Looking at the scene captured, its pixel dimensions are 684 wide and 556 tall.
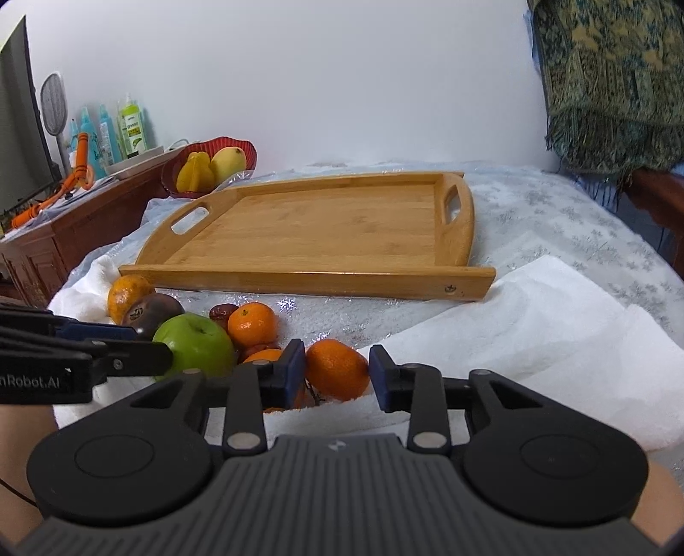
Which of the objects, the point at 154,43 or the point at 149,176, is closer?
the point at 149,176

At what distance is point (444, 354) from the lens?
183mm

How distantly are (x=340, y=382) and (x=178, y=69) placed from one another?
0.995 meters

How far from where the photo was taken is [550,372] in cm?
14.2

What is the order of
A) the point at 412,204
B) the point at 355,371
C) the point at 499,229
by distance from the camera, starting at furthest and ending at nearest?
the point at 412,204, the point at 499,229, the point at 355,371

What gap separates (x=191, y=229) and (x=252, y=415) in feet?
1.264

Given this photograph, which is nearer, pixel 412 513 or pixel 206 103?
pixel 412 513

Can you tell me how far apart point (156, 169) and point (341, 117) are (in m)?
0.467

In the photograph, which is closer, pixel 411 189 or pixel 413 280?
pixel 413 280

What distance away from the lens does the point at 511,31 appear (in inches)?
20.06

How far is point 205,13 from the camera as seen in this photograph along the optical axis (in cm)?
61.5

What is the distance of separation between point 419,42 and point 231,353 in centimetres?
75.7

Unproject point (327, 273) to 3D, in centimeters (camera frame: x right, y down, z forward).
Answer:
(-0.8, 0.1, 23.4)

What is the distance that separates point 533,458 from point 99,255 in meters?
0.627

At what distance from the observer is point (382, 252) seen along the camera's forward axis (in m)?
0.281

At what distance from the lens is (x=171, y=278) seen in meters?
0.287

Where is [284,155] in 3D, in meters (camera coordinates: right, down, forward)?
(-0.143, -0.314, 0.814)

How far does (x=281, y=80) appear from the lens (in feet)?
2.311

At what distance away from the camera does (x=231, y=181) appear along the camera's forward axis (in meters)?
0.560

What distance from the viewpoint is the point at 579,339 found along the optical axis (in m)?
0.159

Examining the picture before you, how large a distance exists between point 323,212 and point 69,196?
57.9cm

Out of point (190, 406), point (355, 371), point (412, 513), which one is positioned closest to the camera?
point (412, 513)

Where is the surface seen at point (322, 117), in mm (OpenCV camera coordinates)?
(-37, -391, 741)
